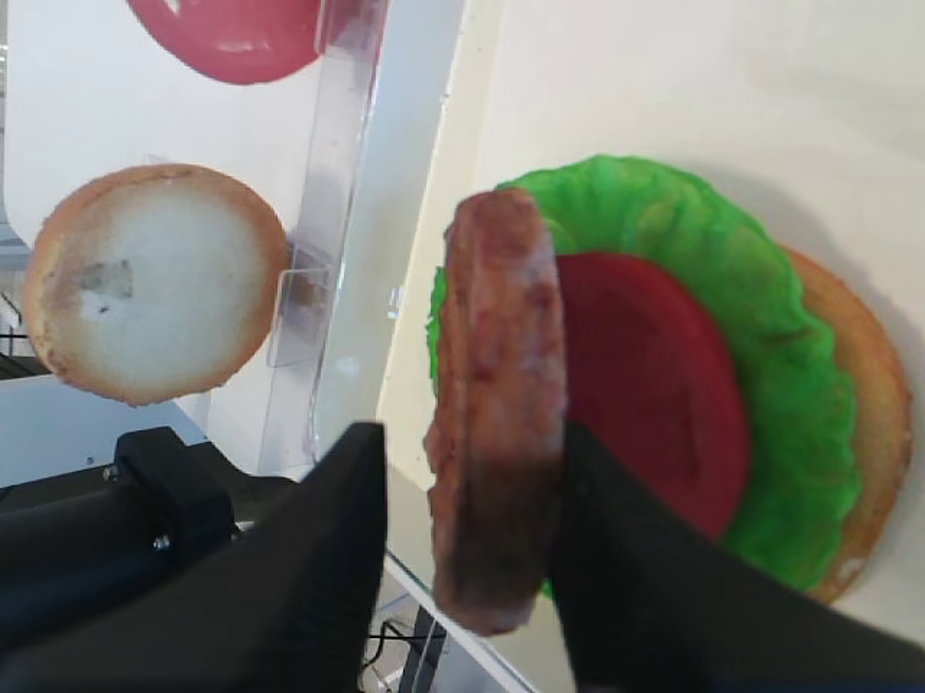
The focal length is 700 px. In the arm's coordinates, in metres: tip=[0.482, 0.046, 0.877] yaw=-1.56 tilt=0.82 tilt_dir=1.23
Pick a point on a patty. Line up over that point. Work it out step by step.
Patty: at (497, 420)
Spot straight below the gripper: (628, 415)
Gap right in the image ≈ 0.011 m (measured in the arm's xy plane; from this camera angle, the point appears left of the landing spot)
Gap up in the image ≈ 0.012 m
Image right, in the arm's axes = (cos(yaw), sin(yaw)) = (cos(-1.56), sin(-1.56)) = (0.011, -1.000)
Image up, in the arm's axes = (-sin(yaw), cos(yaw)) = (1.000, 0.011)
Move = gap right · image right + gap up · image up = 0.011 · (0.011, -1.000) + 0.012 · (1.000, 0.011) = (0.012, -0.011) m
Goal = tip + move = (0.482, 0.046) + (0.012, -0.011) = (0.494, 0.035) m
Length of the move = √(0.012² + (-0.011)²) = 0.016 m
Lined up to begin with (within 0.02 m)? 0.016 < 0.02, so yes
